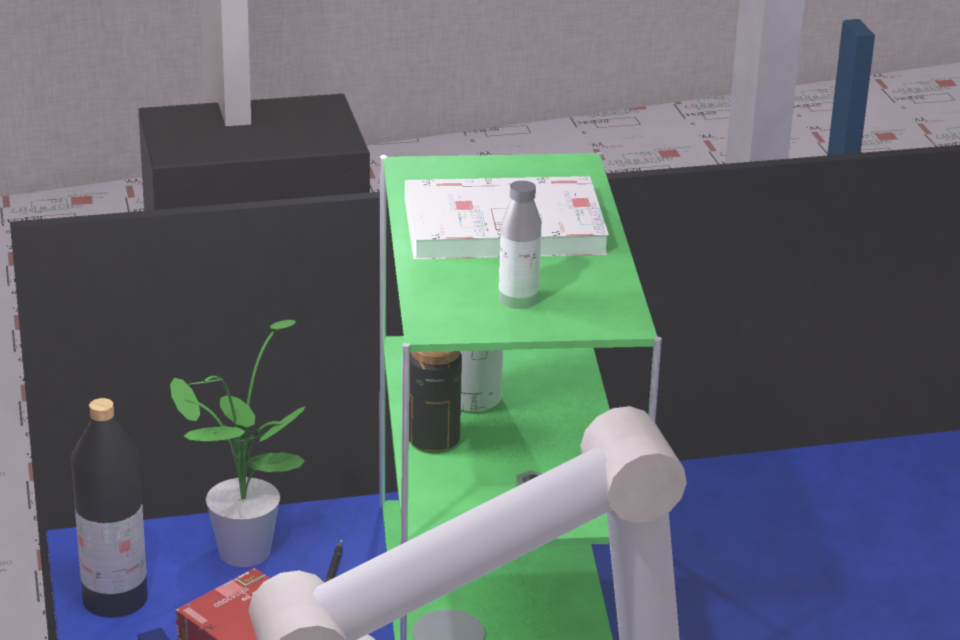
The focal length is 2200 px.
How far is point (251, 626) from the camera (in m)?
2.82
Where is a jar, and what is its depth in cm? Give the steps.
Position in the image: (435, 400)
Endpoints: (409, 402), (460, 402)
Apparent span = 460 - 409 = 51 px
Actual span ≈ 6.4 cm
Distance from the camera = focal length * actual span / apparent span = 2200 * 6.4 / 51 = 276.1 cm
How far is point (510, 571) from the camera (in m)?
3.05
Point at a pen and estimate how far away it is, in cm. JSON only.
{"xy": [334, 562], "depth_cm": 305.9}
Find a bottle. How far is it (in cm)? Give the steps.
Position in the image: (109, 516)
Endpoints: (75, 510), (141, 505)
Apparent span = sqrt((141 - 75)^2 + (510 - 505)^2) = 66 px
Actual span ≈ 8.7 cm
Distance from the camera = focal length * actual span / apparent span = 2200 * 8.7 / 66 = 290.0 cm
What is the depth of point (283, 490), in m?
3.55
